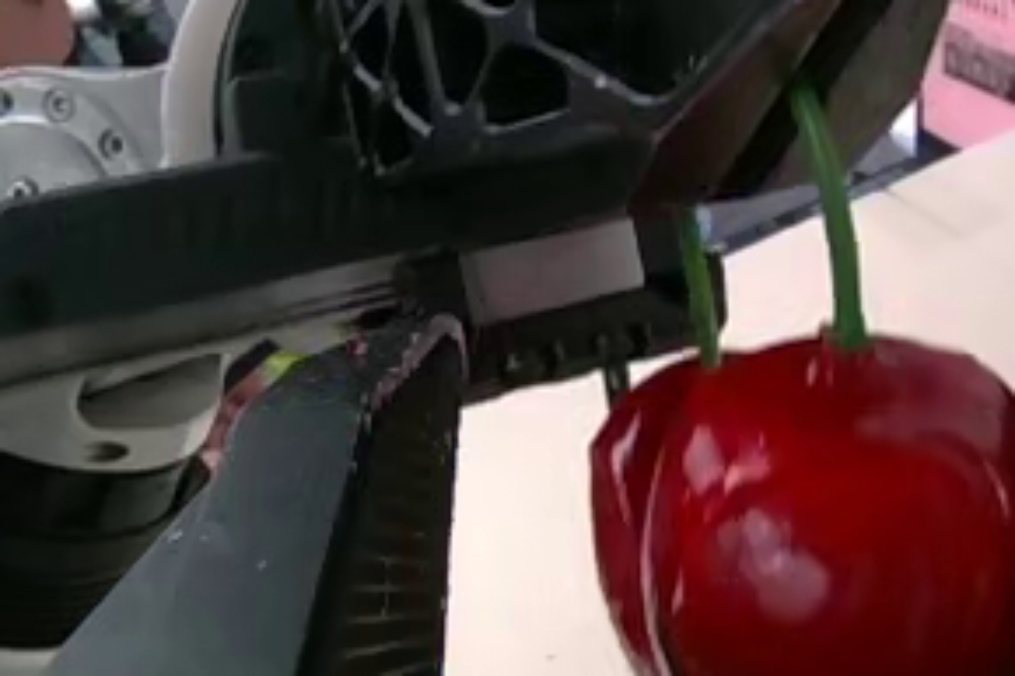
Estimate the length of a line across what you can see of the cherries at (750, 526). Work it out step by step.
Actual span ≈ 3.1 cm
Edges: (614, 620), (984, 367)
Span in the image = sqrt((984 - 614)^2 + (620 - 367)^2) = 448 px
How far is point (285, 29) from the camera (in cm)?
14.7
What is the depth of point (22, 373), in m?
0.129
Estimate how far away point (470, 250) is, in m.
0.128
